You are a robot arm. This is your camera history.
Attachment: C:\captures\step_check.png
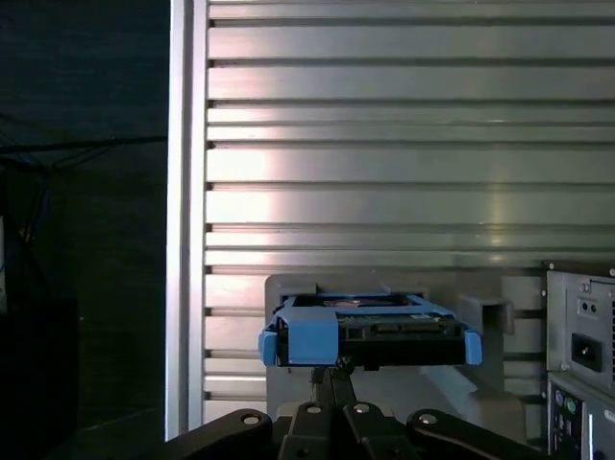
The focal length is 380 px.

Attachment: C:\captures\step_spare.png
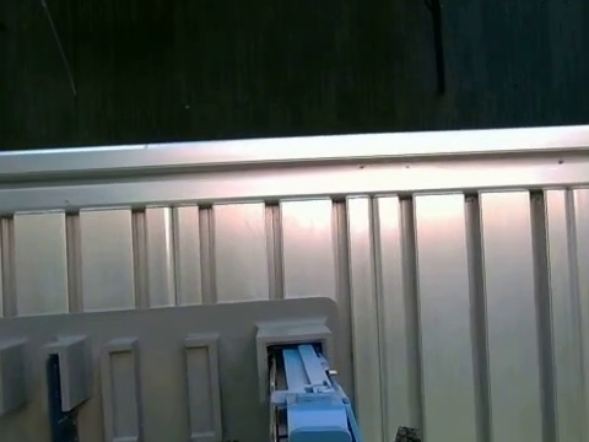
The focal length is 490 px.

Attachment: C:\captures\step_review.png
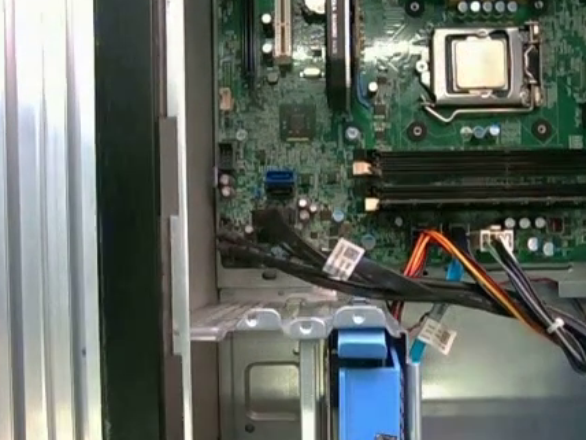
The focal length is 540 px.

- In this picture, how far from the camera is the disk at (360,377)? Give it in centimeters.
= 18.1
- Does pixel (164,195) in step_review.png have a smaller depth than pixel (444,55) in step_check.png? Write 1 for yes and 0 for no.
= 1
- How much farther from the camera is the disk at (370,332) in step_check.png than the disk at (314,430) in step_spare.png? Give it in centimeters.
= 7.9
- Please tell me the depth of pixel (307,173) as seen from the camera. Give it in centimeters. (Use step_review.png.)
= 32.6
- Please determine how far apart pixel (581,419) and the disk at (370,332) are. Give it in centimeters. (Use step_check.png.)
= 22.5
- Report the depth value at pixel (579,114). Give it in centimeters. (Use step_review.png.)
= 31.8
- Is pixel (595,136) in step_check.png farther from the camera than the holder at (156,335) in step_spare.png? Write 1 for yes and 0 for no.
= 1
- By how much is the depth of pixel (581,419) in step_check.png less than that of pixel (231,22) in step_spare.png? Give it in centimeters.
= 83.5
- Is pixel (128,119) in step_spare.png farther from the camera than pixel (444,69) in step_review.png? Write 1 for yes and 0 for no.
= 1
